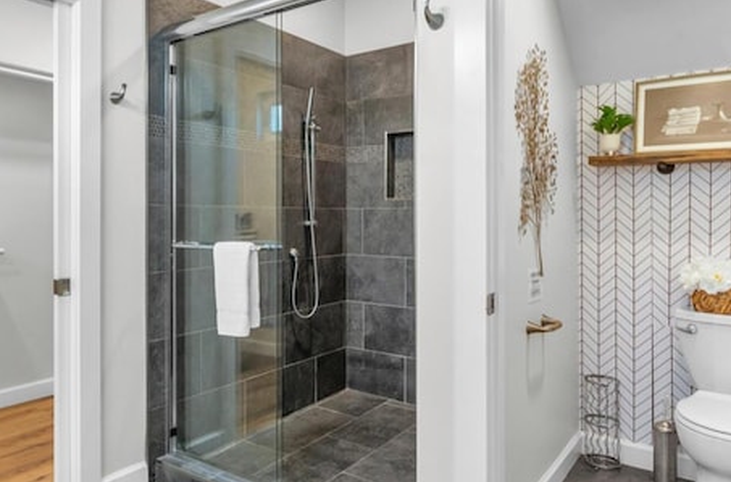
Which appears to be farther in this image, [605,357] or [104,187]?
[605,357]

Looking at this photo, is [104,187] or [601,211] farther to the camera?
[601,211]

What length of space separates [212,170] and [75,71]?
67 cm

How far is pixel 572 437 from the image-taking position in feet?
9.44

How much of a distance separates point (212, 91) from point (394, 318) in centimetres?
182

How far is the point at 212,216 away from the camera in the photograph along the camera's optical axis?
2.40 m

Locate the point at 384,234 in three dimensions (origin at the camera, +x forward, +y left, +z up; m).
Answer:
(3.53, -0.11, 0.04)

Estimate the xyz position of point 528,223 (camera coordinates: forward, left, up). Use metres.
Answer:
(2.19, -0.60, 0.07)

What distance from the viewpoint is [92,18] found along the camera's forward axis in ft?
6.88

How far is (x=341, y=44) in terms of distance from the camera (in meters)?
3.59

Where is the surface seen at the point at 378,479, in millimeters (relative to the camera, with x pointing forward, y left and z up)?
(2519, -47, -1029)

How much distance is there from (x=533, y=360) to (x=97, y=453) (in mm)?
1764

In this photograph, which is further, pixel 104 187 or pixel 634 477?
pixel 634 477

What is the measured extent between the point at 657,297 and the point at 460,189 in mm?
1653

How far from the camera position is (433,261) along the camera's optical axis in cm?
172

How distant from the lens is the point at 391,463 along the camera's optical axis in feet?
8.83

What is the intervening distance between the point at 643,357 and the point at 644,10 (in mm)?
1610

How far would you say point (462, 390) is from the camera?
1720 millimetres

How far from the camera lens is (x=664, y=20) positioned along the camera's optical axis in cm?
258

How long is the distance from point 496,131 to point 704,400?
158 cm

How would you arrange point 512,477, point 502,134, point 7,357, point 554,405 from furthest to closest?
point 7,357
point 554,405
point 512,477
point 502,134

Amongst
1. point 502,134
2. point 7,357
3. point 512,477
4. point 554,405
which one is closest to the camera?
point 502,134

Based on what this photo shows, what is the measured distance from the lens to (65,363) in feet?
7.00
